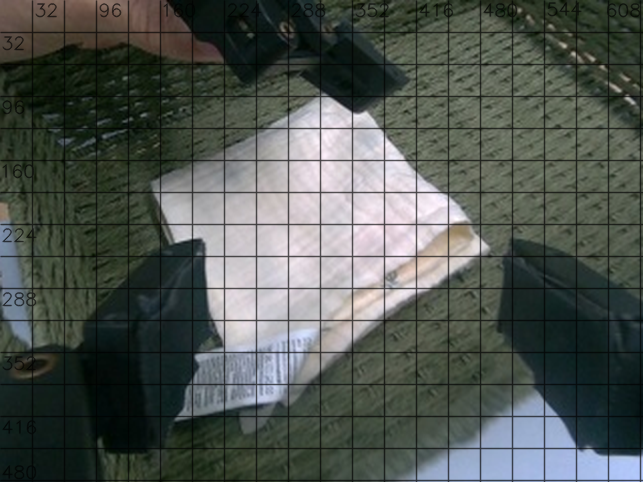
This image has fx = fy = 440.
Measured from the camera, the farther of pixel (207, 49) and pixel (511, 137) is pixel (511, 137).
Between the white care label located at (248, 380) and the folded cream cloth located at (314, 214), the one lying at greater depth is the folded cream cloth.
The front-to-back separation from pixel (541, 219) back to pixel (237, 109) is 47 millimeters.
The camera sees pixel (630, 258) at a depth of 252 millimeters.
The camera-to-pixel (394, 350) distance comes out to 225 millimeters.
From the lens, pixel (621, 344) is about 66 millimeters away.
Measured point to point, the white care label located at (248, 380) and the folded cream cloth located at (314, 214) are 93 millimeters apart.
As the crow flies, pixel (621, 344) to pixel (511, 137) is 260 millimeters.
